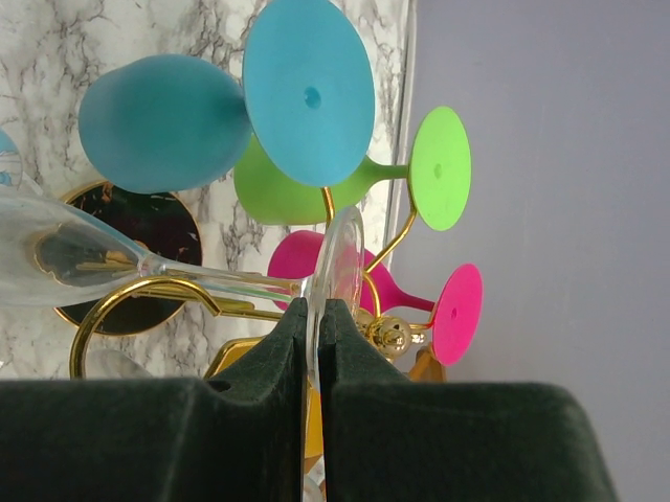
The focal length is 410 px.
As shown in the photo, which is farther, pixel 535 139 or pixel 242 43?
pixel 535 139

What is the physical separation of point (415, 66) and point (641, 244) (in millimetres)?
485

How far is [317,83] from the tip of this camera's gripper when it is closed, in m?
0.092

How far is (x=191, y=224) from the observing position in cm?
44.1

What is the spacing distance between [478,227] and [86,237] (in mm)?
610

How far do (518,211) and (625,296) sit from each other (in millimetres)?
188

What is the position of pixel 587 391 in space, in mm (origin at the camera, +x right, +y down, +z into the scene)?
(357, 198, 580)

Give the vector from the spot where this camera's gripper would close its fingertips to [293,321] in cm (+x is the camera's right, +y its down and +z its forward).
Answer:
(-0.5, 0.1, -3.4)

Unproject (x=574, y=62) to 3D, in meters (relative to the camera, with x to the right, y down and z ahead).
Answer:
(0.351, -0.282, 0.602)

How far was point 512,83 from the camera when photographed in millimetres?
659

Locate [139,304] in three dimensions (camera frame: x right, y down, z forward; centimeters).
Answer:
(-19.6, 5.2, 40.8)

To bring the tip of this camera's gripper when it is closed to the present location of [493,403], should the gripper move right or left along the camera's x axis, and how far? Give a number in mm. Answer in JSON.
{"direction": "right", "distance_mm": 20}

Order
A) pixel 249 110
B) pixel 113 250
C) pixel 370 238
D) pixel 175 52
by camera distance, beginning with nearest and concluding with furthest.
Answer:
pixel 249 110 → pixel 113 250 → pixel 175 52 → pixel 370 238

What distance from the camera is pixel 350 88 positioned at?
0.184 metres

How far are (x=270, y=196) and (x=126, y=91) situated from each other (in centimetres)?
12.8

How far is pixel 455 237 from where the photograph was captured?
71.5 centimetres

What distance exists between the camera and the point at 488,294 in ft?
2.219

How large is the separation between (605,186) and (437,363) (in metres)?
0.344

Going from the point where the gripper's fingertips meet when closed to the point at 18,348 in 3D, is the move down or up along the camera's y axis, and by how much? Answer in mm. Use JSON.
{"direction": "down", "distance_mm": 65}

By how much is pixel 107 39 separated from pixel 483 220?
0.569 meters

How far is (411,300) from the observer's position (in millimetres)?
319

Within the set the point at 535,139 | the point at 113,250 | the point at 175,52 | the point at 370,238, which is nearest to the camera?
the point at 113,250

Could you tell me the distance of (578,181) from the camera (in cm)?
59.5

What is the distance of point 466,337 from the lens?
0.312m

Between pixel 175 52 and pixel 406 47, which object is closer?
pixel 175 52

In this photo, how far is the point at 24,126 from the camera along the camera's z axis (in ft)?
1.109

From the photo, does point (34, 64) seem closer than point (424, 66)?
Yes
